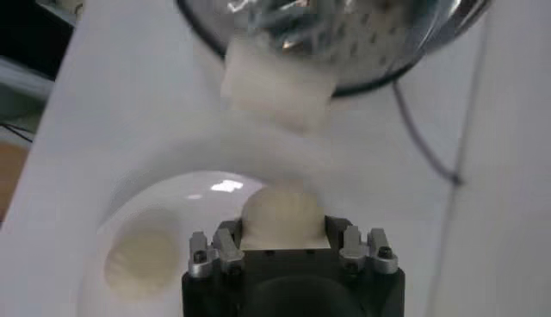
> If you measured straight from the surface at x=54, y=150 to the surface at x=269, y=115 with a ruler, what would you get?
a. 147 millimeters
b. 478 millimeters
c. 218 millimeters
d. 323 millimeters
d
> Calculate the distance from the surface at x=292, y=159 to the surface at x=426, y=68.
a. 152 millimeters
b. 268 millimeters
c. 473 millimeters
b
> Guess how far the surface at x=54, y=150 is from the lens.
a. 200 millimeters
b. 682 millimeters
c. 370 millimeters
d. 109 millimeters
c
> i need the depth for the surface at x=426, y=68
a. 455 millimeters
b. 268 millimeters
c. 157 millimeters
a
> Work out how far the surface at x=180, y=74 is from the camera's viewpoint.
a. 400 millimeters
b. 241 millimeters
a
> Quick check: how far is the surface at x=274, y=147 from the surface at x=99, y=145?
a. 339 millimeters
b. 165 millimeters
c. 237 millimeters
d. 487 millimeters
c
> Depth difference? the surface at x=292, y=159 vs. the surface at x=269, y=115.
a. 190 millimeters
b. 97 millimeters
a
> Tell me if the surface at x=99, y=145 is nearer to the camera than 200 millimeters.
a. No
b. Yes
a
